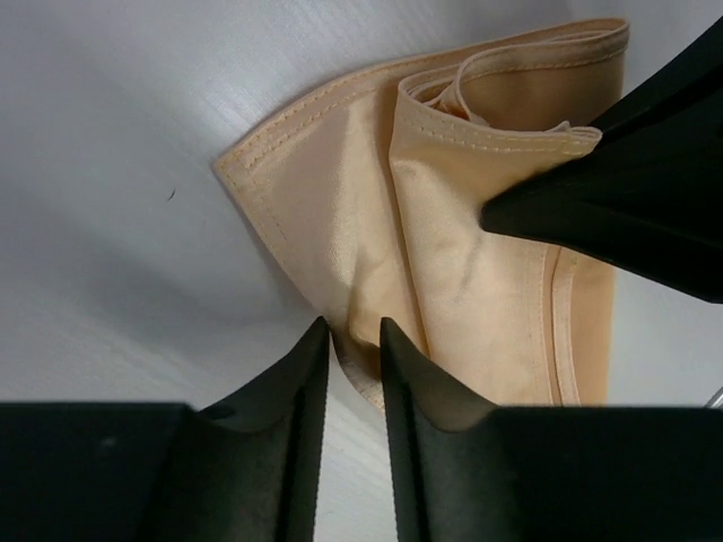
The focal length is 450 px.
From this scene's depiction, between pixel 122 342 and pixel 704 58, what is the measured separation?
174 mm

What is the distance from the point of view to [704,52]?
0.355 ft

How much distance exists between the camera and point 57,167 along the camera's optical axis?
0.110 metres

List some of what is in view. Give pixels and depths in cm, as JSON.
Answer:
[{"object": "napkin", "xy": [475, 260], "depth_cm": 17.0}]

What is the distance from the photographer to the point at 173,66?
0.113 meters

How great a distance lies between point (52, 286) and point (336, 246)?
8.1cm

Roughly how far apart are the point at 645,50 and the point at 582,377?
0.497 feet

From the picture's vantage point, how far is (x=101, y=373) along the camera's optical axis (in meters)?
0.133

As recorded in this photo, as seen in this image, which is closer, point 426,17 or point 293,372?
point 293,372

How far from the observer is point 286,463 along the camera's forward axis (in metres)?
0.071

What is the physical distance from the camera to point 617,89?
0.145 m

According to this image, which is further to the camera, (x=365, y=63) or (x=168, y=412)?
(x=365, y=63)

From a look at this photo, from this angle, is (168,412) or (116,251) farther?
(116,251)

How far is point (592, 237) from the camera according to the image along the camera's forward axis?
0.464ft

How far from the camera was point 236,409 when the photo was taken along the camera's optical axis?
0.243 feet

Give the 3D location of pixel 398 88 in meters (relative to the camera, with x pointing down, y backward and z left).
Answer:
(-0.053, -0.127, -0.010)

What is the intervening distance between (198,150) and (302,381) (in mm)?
72

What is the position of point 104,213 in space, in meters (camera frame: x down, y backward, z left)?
(-0.016, -0.118, 0.070)
